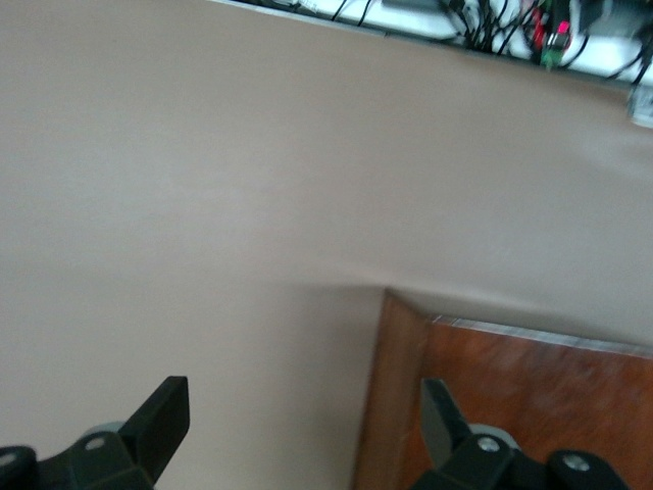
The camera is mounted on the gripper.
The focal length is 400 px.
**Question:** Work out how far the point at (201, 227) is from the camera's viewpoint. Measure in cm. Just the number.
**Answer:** 55.8

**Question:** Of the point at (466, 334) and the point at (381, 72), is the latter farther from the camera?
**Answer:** yes

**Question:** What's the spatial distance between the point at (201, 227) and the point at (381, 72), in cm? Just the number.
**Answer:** 33.7

